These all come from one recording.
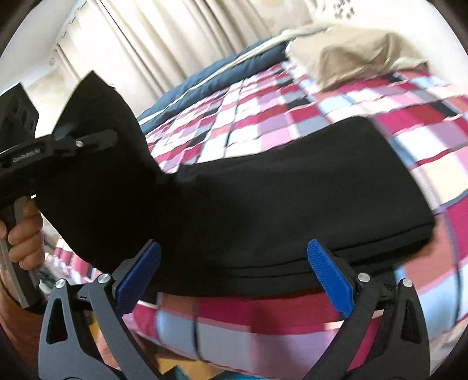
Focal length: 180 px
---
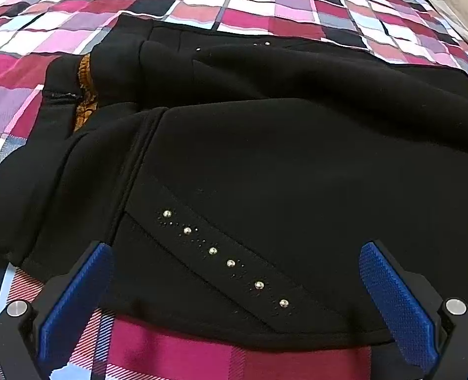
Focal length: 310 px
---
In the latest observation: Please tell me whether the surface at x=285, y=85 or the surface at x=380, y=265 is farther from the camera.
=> The surface at x=285, y=85.
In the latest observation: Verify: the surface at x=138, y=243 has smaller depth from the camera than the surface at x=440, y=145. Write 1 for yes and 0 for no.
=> 1
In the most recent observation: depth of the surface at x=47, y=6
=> 14.0 inches.
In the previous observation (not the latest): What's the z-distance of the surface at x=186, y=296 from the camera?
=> 6.9 inches.
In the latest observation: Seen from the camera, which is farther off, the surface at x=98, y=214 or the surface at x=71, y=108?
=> The surface at x=71, y=108.
